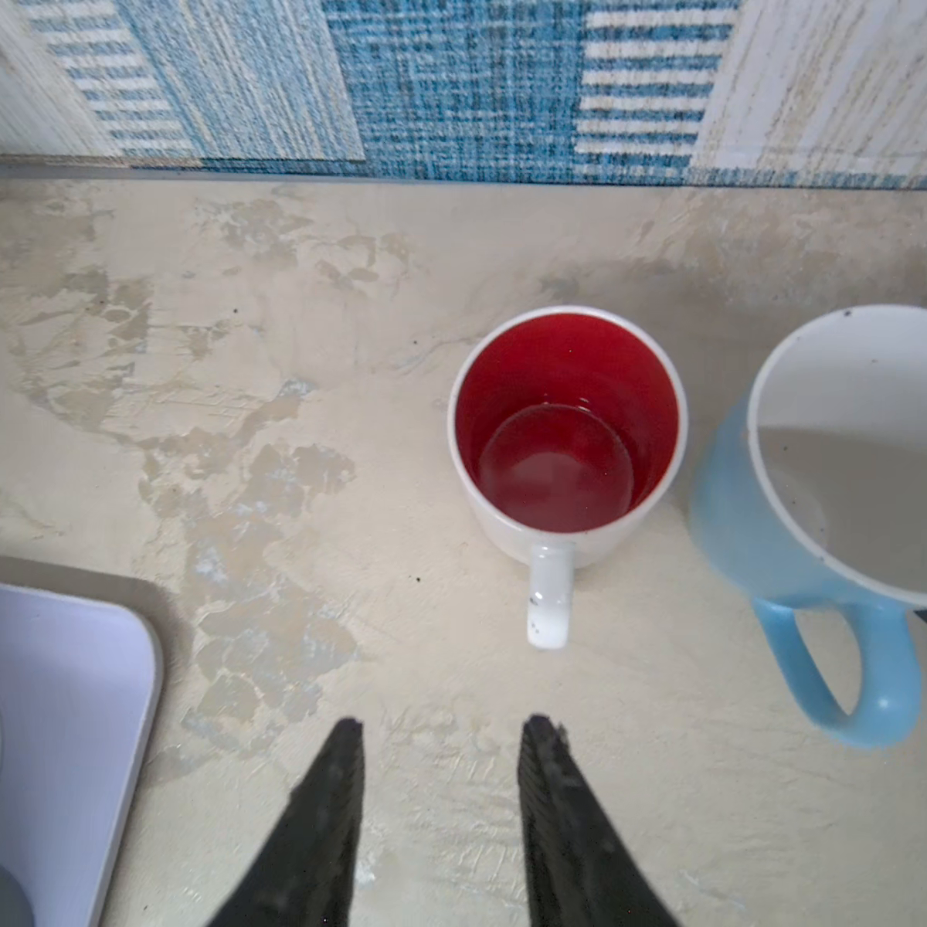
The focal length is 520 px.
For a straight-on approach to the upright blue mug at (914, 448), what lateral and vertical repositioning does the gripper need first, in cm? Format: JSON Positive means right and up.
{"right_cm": 16.8, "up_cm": 0.7}

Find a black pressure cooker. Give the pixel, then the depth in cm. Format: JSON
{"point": null, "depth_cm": null}

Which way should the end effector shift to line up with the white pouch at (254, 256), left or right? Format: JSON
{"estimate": null}

